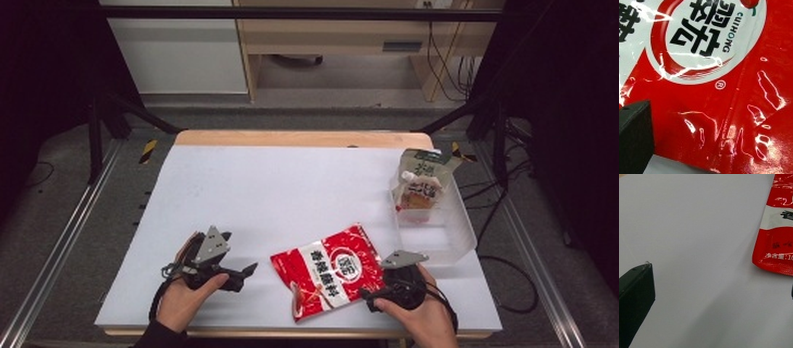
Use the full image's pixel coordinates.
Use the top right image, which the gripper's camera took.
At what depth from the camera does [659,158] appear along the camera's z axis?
11.1 cm

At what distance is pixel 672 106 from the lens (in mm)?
113

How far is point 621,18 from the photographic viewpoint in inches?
5.56

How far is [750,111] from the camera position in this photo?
0.102 meters

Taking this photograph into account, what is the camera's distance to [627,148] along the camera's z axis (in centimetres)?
7.3

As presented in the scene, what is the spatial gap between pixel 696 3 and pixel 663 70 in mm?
48

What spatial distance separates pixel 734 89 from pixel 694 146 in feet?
0.104

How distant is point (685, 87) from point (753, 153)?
4.6 centimetres

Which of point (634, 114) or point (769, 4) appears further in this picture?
point (769, 4)

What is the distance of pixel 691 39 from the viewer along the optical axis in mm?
130

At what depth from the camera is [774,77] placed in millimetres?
107

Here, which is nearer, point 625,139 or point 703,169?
point 625,139

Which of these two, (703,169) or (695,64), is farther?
(695,64)

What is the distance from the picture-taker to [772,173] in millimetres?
86

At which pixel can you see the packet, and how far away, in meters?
(734, 75), 0.114 meters

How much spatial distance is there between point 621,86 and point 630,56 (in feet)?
0.060

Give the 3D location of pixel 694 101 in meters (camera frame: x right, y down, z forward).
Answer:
(-0.005, 0.007, 0.112)

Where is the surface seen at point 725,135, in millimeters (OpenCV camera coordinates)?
(8, 21, 101)
